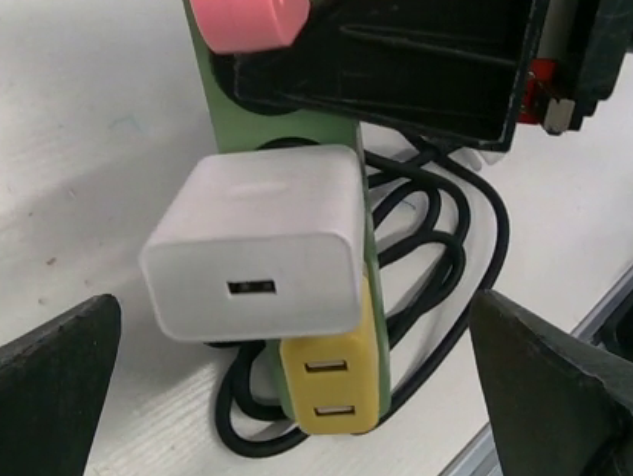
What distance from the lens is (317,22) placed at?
6.30 inches

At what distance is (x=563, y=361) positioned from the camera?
96 millimetres

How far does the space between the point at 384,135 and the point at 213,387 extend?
162 millimetres

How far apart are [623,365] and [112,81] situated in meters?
0.230

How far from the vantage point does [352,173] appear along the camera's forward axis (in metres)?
0.170

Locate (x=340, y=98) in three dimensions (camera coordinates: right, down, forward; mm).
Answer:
(7, -40, 170)

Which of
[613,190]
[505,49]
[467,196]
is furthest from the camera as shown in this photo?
[613,190]

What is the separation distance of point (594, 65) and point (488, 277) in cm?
21.2

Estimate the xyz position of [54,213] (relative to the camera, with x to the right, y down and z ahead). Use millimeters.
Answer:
(-104, -10, 237)

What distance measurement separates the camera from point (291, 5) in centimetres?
13.2

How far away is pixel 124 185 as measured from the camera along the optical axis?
25.3 cm

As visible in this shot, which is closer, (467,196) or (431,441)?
(431,441)

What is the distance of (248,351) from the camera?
0.264 metres

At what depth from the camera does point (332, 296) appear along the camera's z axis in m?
0.147

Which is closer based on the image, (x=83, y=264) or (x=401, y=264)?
(x=83, y=264)

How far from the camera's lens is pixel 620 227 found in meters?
0.437

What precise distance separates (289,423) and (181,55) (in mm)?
176

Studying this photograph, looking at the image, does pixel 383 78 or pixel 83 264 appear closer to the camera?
pixel 383 78

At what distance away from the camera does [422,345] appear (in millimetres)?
323

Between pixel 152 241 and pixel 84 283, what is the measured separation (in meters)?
0.106

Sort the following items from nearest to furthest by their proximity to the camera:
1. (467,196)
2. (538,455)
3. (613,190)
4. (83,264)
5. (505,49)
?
1. (538,455)
2. (505,49)
3. (83,264)
4. (467,196)
5. (613,190)

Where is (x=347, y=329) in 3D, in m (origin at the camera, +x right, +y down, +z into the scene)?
(0.008, 0.023, 0.152)

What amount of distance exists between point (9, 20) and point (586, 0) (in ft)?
0.708
